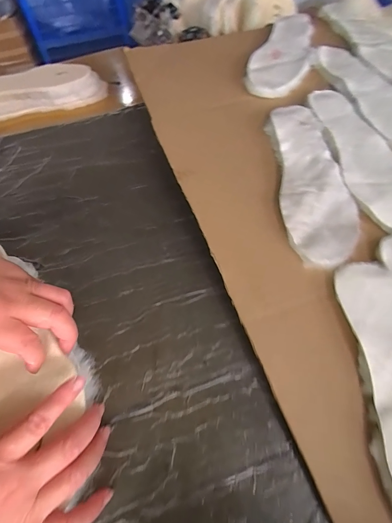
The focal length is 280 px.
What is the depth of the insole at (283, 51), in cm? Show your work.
Opposite edges: (309, 16), (252, 94)
Physical size ≈ 18.4 cm
Apparent size = sqrt((309 - 252)^2 + (94 - 16)^2) = 97 px
Distance = focal length * physical size / apparent size = 280 * 18.4 / 97 = 53.1 cm
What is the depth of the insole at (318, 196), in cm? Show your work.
Opposite edges: (288, 106), (336, 266)
Physical size ≈ 22.9 cm
Apparent size = sqrt((336 - 288)^2 + (266 - 106)^2) = 167 px
Distance = focal length * physical size / apparent size = 280 * 22.9 / 167 = 38.4 cm
